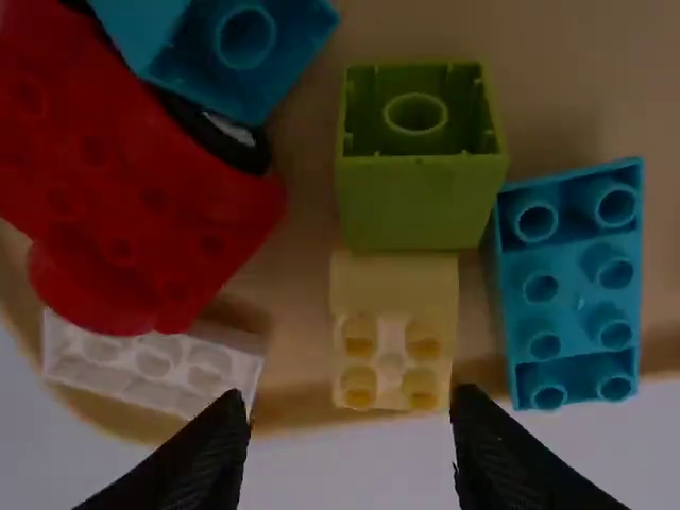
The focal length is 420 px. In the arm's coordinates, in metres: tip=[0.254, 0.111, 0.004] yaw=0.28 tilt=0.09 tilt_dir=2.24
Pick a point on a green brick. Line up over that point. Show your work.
Green brick: pixel (421, 202)
Going straight down, the gripper lands at: (353, 365)
Error right in the image ≈ 0.014 m
Error up in the image ≈ 0.046 m
Image right, in the arm's axes = (cos(yaw), sin(yaw)) = (cos(0.28), sin(0.28)) = (0.961, 0.276)
Image up, in the arm's axes = (-sin(yaw), cos(yaw)) = (-0.276, 0.961)
Move = error right × image right + error up × image up = 0.014 × (0.961, 0.276) + 0.046 × (-0.276, 0.961) = (0.001, 0.048) m
Goal = tip + move = (0.254, 0.111) + (0.001, 0.048) = (0.255, 0.159) m
Distance to move = √(0.001² + 0.048²) = 0.048 m
Lined up to begin with (within 0.02 m)? 0.048 ≥ 0.02, so no
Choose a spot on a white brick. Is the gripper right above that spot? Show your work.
White brick: pixel (150, 367)
Going straight down, the gripper lands at: (353, 365)
Error right in the image ≈ -0.060 m
Error up in the image ≈ -0.007 m
Image right, in the arm's axes = (cos(yaw), sin(yaw)) = (cos(0.28), sin(0.28)) = (0.961, 0.276)
Image up, in the arm's axes = (-sin(yaw), cos(yaw)) = (-0.276, 0.961)
Move = error right × image right + error up × image up = -0.060 × (0.961, 0.276) + (-0.007) × (-0.276, 0.961) = (-0.056, -0.023) m
Goal = tip + move = (0.254, 0.111) + (-0.056, -0.023) = (0.198, 0.088) m
Distance to move = √((-0.056)² + (-0.023)²) = 0.061 m
Lined up (within 0.02 m)? 0.061 ≥ 0.02, so no
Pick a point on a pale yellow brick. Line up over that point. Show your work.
Pale yellow brick: pixel (394, 361)
Going straight down, the gripper lands at: (353, 365)
Error right in the image ≈ 0.011 m
Error up in the image ≈ 0.001 m
Image right, in the arm's axes = (cos(yaw), sin(yaw)) = (cos(0.28), sin(0.28)) = (0.961, 0.276)
Image up, in the arm's axes = (-sin(yaw), cos(yaw)) = (-0.276, 0.961)
Move = error right × image right + error up × image up = 0.011 × (0.961, 0.276) + 0.001 × (-0.276, 0.961) = (0.010, 0.004) m
Goal = tip + move = (0.254, 0.111) + (0.010, 0.004) = (0.264, 0.115) m
Distance to move = √(0.010² + 0.004²) = 0.011 m
Lined up to begin with (within 0.02 m)? 0.011 < 0.02, so yes
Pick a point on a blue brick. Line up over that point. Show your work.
Blue brick: pixel (575, 283)
Going straight down, the gripper lands at: (353, 365)
Error right in the image ≈ 0.052 m
Error up in the image ≈ 0.026 m
Image right, in the arm's axes = (cos(yaw), sin(yaw)) = (cos(0.28), sin(0.28)) = (0.961, 0.276)
Image up, in the arm's axes = (-sin(yaw), cos(yaw)) = (-0.276, 0.961)
Move = error right × image right + error up × image up = 0.052 × (0.961, 0.276) + 0.026 × (-0.276, 0.961) = (0.043, 0.039) m
Goal = tip + move = (0.254, 0.111) + (0.043, 0.039) = (0.297, 0.150) m
Distance to move = √(0.043² + 0.039²) = 0.058 m
Lined up to begin with (within 0.02 m)? 0.058 ≥ 0.02, so no
